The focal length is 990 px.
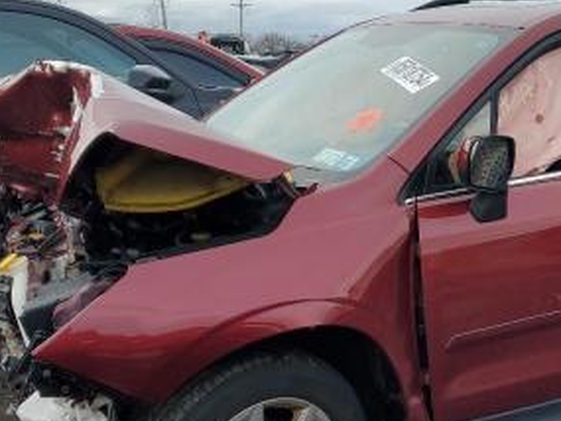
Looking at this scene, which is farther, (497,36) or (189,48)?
(189,48)

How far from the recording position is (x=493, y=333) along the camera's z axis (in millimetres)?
3162

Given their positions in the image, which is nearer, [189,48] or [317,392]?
[317,392]

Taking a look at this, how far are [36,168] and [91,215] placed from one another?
64 centimetres

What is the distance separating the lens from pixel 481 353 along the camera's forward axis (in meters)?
3.17

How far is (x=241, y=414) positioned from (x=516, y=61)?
4.86 feet

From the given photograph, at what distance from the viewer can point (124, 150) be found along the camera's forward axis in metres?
2.97

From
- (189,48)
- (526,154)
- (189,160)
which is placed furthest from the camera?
(189,48)

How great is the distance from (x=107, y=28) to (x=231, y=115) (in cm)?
184

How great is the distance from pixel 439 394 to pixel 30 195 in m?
1.64

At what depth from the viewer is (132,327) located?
2748mm

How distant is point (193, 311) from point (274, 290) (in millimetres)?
241

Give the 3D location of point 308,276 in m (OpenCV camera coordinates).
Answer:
(0.08, 0.19, 2.91)

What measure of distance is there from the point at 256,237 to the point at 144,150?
0.41 metres

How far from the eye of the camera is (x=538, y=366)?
3.29 metres

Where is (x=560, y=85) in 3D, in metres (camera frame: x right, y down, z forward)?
(1.00, -0.45, 3.46)

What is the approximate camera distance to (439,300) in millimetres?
3054

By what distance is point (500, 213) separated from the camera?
122 inches

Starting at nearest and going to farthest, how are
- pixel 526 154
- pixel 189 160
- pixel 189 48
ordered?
pixel 189 160, pixel 526 154, pixel 189 48

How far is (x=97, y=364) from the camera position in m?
2.73

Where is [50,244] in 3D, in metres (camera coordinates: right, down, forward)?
(-0.74, 0.11, 3.36)

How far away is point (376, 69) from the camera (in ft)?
12.1
